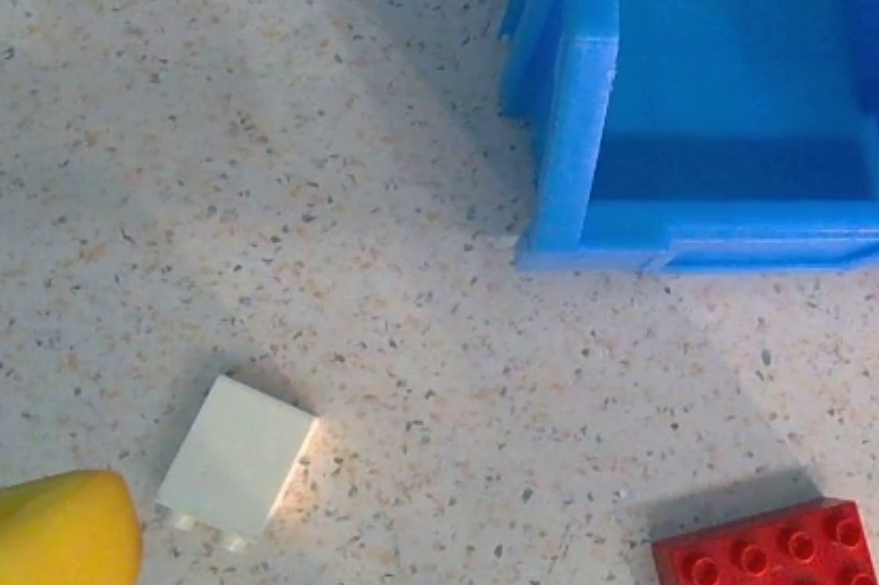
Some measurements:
> If the robot picked up the red brick at (767, 575), would it need to carry it left or right to reach the white brick at (237, 464)?
A: right B: left
B: left
> To come in line with the gripper, should the tray at (767, 230) be moved right or left in this photo?
A: left B: right
A: left
> Does the white brick at (237, 464) need to move down or up in the image so that it reaches the red brick at (767, 575)?
A: down B: up
A: down
> On screen, must the tray at (767, 230) move down or up to reach the red brick at (767, 575)?
A: down B: up
A: down
